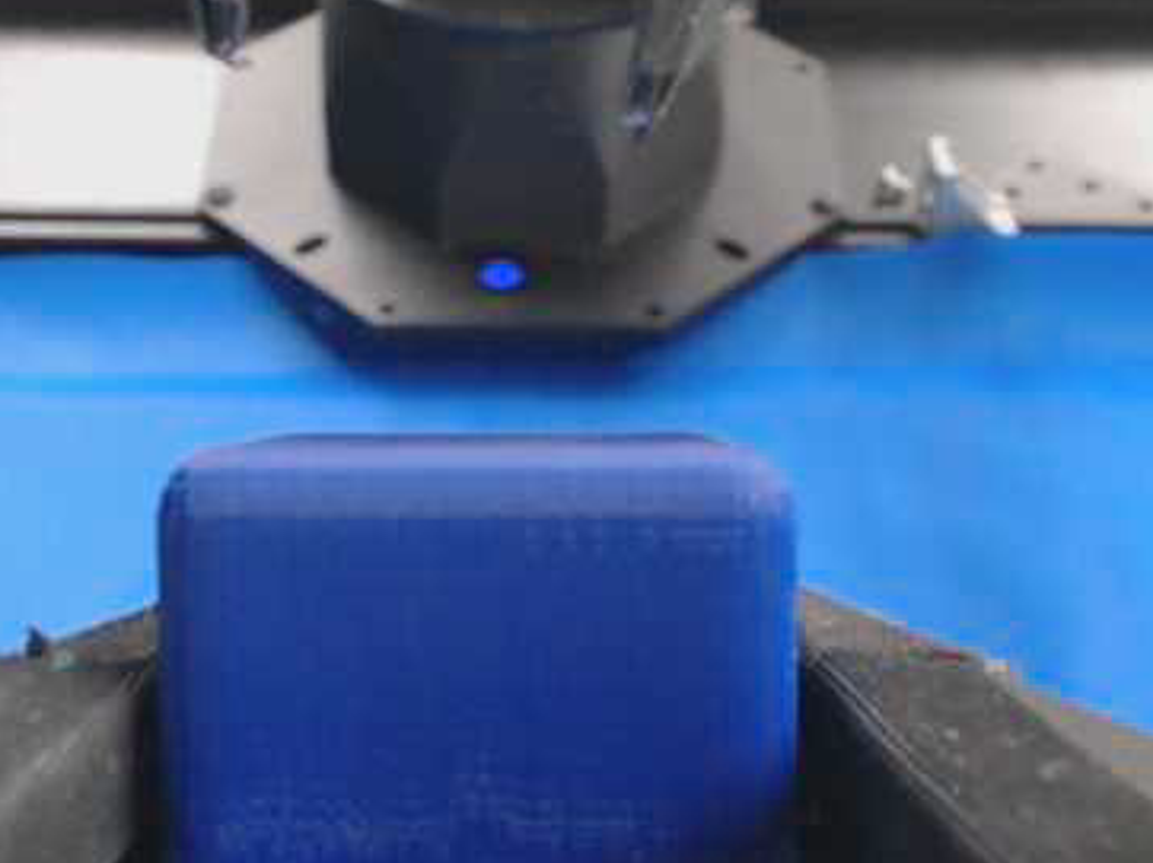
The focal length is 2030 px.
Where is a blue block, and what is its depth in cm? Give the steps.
Pixel: (482, 683)
Edge pixels: (164, 740), (794, 740)
Size in pixels = 794 - 164 = 630 px
True size ≈ 4.2 cm
Distance = focal length × true size / size in pixels = 2030 × 4.2 / 630 = 13.5 cm
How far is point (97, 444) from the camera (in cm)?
58.4
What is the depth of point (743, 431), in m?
0.586
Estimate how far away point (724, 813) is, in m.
0.136
